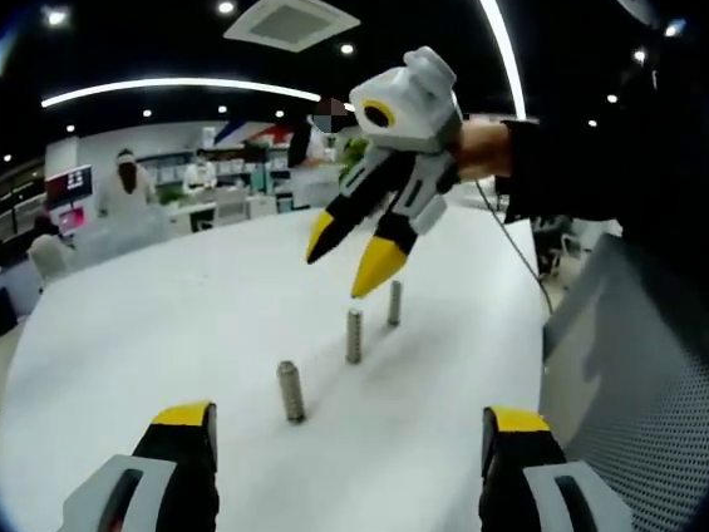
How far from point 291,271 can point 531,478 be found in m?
0.524

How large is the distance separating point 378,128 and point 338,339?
0.229 meters

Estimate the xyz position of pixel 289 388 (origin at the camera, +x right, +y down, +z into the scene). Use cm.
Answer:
(-4.8, 8.7, 17.3)

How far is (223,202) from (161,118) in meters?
2.622

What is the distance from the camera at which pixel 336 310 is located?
0.372m

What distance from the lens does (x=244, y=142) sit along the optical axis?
4225 mm

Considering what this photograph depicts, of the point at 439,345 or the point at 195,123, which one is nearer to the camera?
the point at 439,345

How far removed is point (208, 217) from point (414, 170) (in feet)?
10.335

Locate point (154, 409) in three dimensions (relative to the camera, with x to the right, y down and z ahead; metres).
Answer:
(-0.189, 0.130, 0.170)

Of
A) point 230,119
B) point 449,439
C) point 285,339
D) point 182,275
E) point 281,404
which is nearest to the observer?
point 449,439

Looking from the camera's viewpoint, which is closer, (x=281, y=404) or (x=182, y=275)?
(x=281, y=404)

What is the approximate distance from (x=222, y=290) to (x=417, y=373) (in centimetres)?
36.4

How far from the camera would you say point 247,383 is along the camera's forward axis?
0.741ft

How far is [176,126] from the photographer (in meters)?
3.424

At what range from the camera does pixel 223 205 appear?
9.143ft

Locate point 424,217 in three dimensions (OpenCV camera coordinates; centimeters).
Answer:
(5.2, -3.7, 19.3)

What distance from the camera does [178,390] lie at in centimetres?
20.1

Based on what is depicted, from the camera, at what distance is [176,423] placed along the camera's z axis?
0.218 feet

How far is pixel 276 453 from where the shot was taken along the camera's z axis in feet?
0.504

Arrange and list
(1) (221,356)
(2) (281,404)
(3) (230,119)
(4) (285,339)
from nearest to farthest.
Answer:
(2) (281,404), (1) (221,356), (4) (285,339), (3) (230,119)

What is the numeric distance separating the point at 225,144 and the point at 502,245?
479.4cm

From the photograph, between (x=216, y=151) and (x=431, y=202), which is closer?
(x=431, y=202)

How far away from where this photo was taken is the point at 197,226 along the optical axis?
105.66 inches
